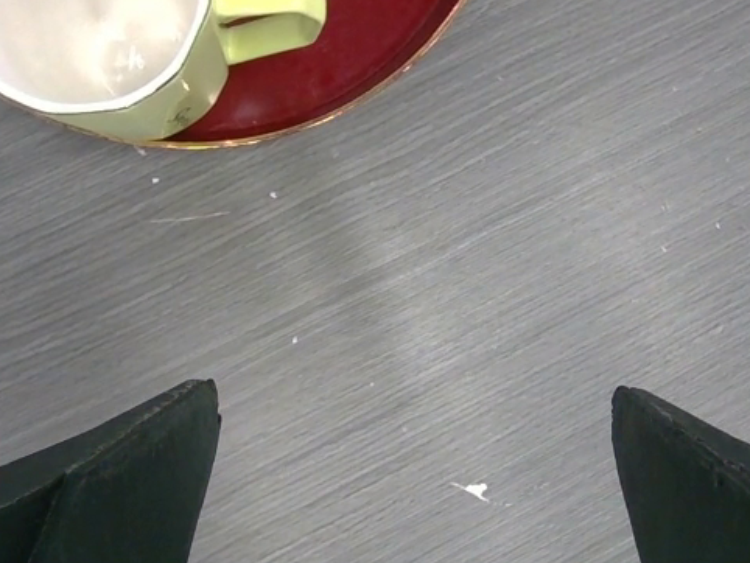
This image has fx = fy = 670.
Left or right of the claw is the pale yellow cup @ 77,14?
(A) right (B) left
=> B
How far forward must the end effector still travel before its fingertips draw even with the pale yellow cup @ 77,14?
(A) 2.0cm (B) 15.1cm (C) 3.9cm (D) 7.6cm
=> B
